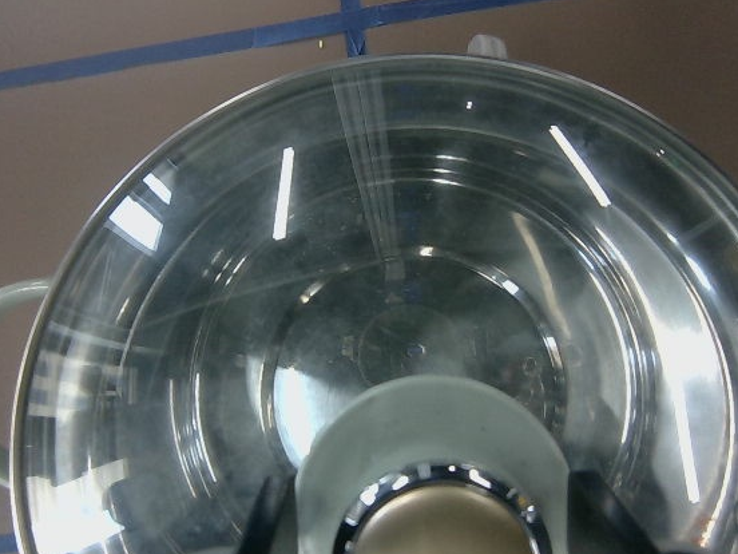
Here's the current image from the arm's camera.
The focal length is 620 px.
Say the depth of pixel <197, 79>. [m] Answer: 0.311 m
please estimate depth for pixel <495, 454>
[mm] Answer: 141 mm
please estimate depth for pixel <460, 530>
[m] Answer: 0.127 m
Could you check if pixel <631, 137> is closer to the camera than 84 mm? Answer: no
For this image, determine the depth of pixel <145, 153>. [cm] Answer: 31.5 cm
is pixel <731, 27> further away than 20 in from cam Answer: no
